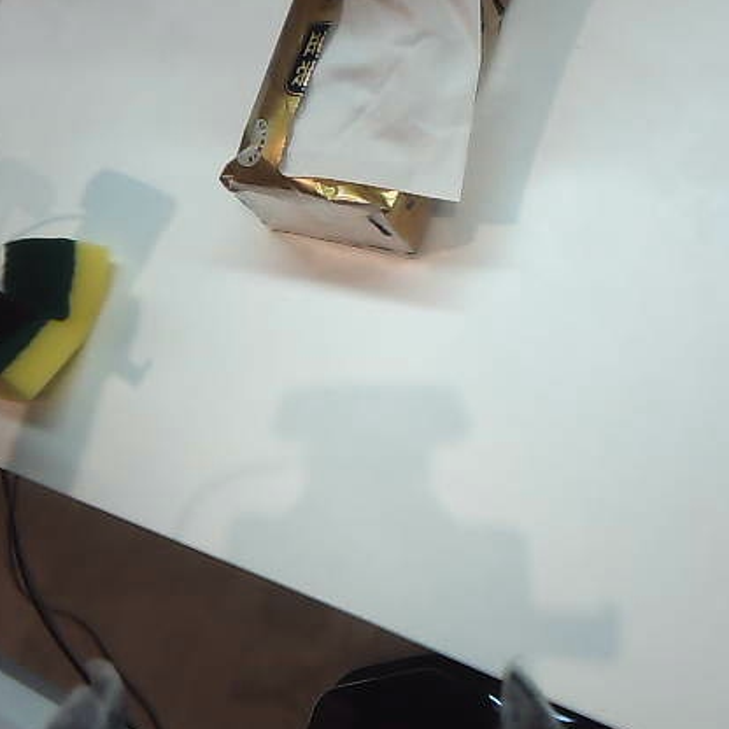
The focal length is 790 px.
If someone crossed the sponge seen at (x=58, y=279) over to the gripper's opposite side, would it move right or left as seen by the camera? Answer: right
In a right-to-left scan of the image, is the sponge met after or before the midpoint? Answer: after
